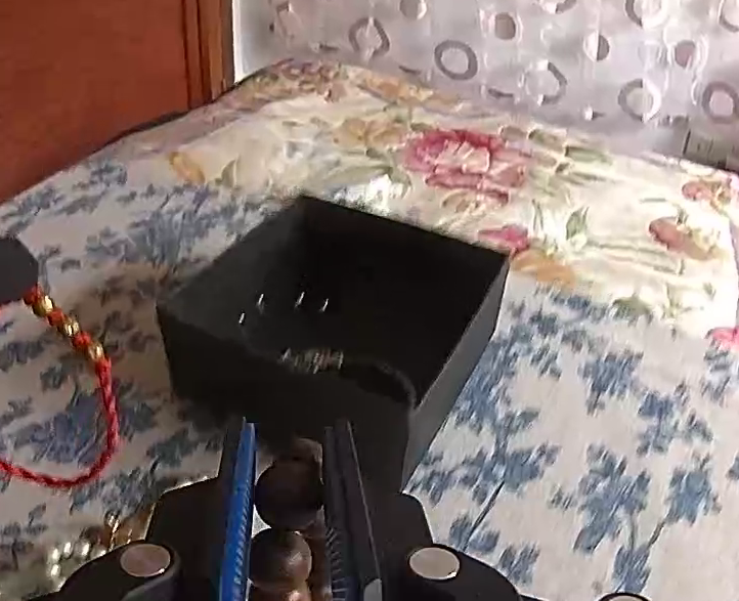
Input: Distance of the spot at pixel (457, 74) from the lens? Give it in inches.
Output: 83.0
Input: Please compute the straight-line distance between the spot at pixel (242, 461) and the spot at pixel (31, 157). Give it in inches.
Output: 44.6
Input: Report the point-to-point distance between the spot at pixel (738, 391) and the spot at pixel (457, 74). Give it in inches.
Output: 77.7
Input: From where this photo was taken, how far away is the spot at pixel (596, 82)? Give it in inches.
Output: 76.1
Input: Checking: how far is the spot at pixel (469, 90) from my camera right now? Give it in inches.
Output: 83.5
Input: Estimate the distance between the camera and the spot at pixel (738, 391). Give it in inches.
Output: 12.8
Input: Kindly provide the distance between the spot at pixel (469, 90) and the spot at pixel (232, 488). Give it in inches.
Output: 86.5
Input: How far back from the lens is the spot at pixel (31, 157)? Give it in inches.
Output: 40.3
